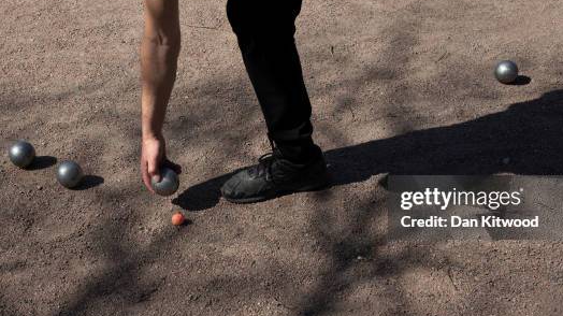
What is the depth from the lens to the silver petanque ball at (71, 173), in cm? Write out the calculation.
Edge pixels: (69, 160), (69, 189)
True size across the line of sight ≈ 13.5 cm
Apparent size = 189 − 160 = 29 px
Focal length ≈ 880 px
Distance from the camera = focal length × true size / apparent size = 880 × 13.5 / 29 = 409.7 cm
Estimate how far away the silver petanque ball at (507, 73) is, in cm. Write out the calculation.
Edge pixels: (494, 72), (518, 72)
True size across the line of sight ≈ 13.9 cm
Apparent size = 518 − 494 = 24 px
Distance from the camera = focal length × true size / apparent size = 880 × 13.9 / 24 = 509.7 cm
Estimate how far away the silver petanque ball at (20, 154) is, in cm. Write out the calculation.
Edge pixels: (22, 140), (22, 168)
True size across the line of sight ≈ 13.8 cm
Apparent size = 168 − 140 = 28 px
Distance from the camera = focal length × true size / apparent size = 880 × 13.8 / 28 = 433.7 cm
